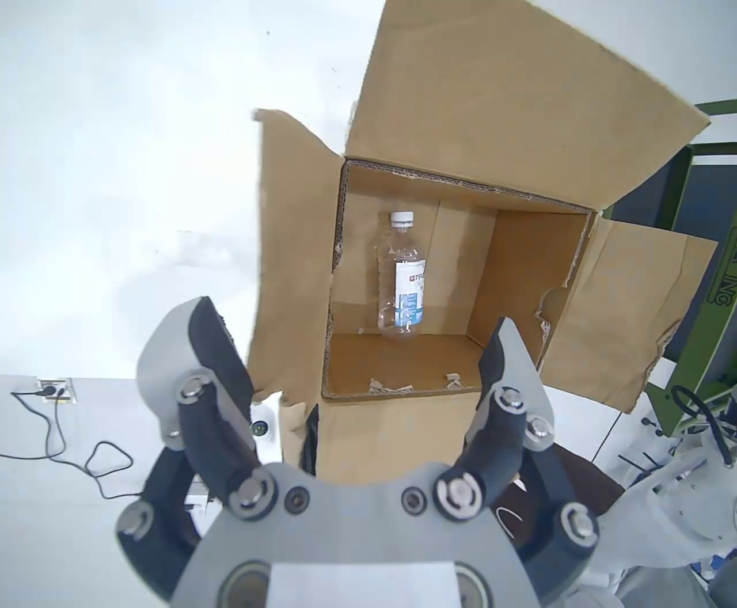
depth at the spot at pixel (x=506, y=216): 42.5 cm
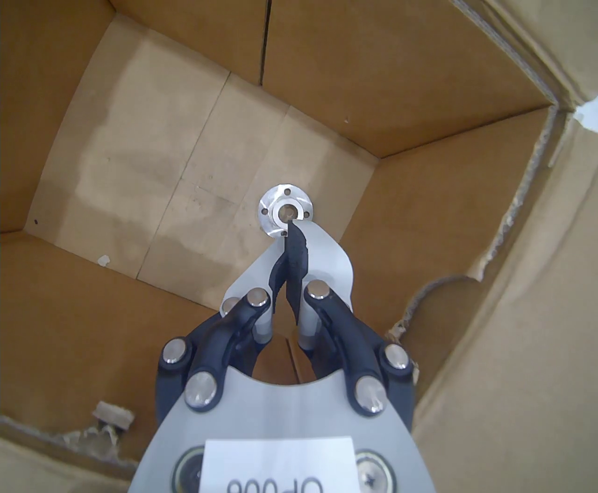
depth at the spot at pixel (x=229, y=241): 22.8 cm
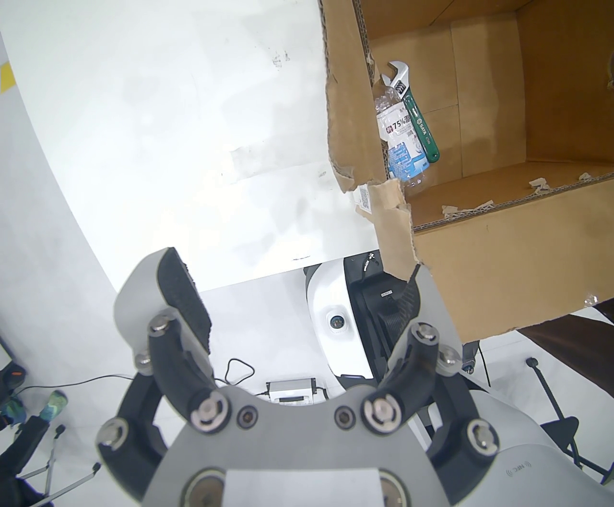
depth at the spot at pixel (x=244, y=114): 33.3 cm
